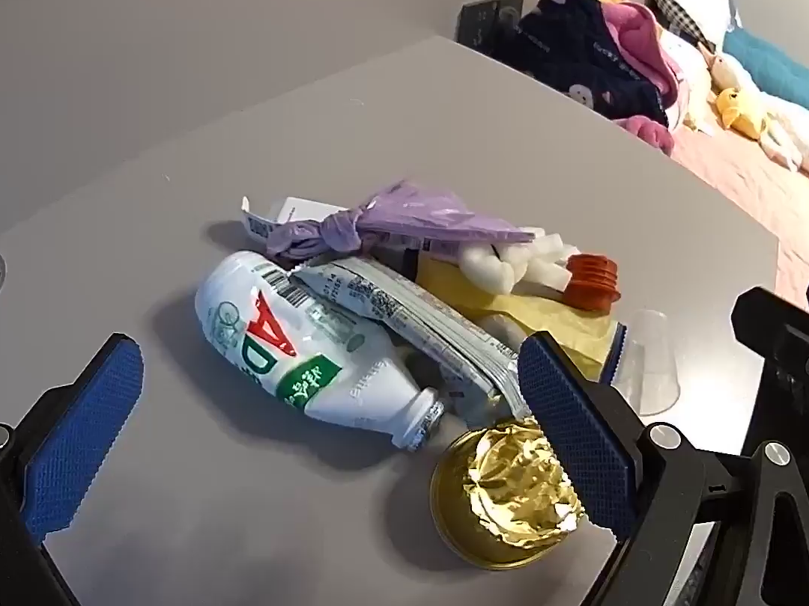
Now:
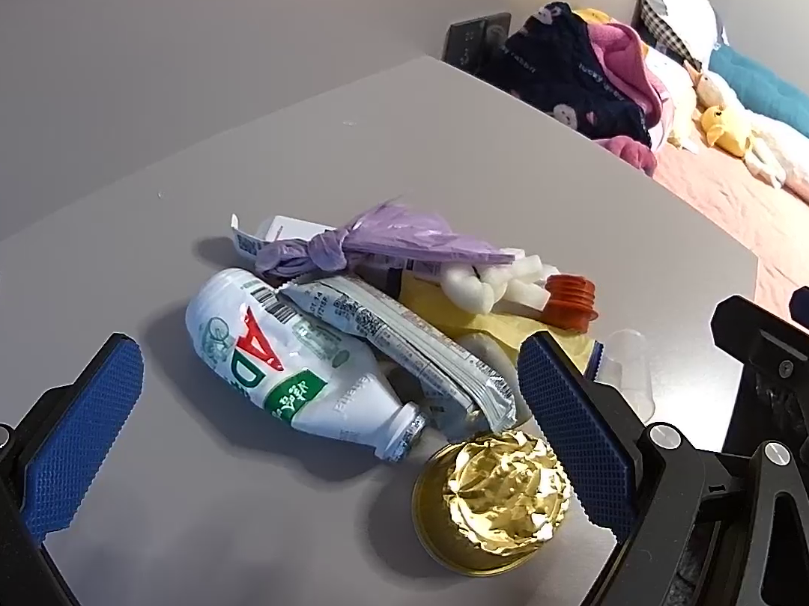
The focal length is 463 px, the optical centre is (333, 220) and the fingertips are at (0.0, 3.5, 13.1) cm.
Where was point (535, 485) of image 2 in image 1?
[559, 473]
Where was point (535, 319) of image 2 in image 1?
[556, 300]
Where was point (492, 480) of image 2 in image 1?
[514, 469]
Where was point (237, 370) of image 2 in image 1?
[248, 355]
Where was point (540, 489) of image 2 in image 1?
[563, 478]
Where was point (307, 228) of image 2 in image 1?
[320, 209]
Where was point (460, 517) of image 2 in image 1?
[480, 508]
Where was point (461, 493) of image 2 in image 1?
[482, 482]
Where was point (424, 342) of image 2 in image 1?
[442, 324]
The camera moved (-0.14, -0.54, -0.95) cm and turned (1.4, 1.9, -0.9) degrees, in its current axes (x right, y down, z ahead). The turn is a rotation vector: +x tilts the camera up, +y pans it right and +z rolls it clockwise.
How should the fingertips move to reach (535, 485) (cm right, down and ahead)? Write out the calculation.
Same point in image 1: (559, 473)
Lens distortion: too large to triangulate
Depth by eye ~ 17.7 cm
Right of the camera ~ 9.6 cm
Down from the camera ~ 12.6 cm
Offset = (right, down, depth) - fingertips = (9.6, 12.6, 17.7) - (0.0, 3.5, 13.1) = (9.6, 9.1, 4.6) cm
Would the fingertips close on that exact spot? no
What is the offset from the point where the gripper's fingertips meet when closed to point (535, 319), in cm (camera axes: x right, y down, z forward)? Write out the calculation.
Same point in image 1: (556, 300)
Lens distortion: too large to triangulate
Depth by eye ~ 26.5 cm
Right of the camera ~ 12.7 cm
Down from the camera ~ 6.2 cm
Offset = (right, down, depth) - fingertips = (12.7, 6.2, 26.5) - (0.0, 3.5, 13.1) = (12.7, 2.7, 13.4) cm
Would the fingertips close on that exact spot? no
